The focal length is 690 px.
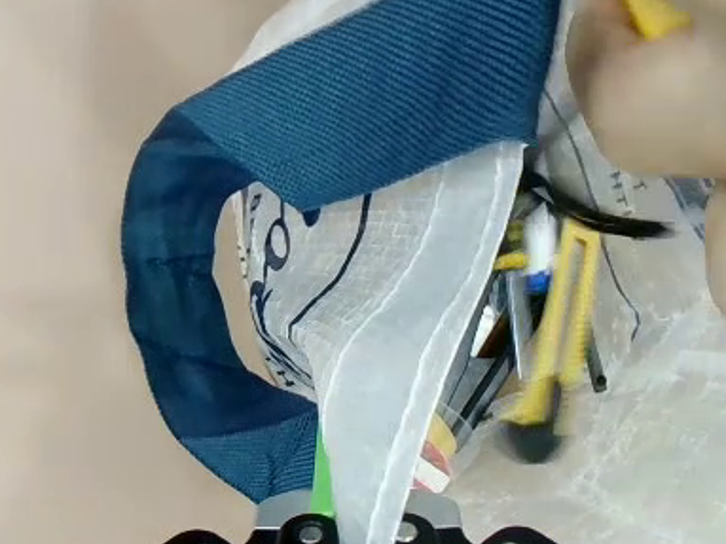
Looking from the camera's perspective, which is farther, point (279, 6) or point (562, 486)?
point (279, 6)

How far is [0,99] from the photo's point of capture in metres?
0.351

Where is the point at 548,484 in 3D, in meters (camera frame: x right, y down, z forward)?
(0.089, 0.102, 0.312)

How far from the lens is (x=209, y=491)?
36.1 cm

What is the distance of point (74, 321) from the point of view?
35.3 cm

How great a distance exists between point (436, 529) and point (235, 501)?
0.274 meters

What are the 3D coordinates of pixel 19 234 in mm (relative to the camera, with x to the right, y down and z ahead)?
(-191, -22, 349)

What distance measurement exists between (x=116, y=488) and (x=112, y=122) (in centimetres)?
20.4

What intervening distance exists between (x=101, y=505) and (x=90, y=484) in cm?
1.3

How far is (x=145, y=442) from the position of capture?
0.356 m

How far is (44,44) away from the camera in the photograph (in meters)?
0.358

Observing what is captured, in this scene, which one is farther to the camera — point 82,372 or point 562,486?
point 82,372

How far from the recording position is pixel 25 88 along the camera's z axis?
0.355 meters

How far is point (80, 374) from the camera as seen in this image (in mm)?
351

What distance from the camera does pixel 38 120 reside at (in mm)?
355

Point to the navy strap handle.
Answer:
[332, 114]

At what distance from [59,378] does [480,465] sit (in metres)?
0.232
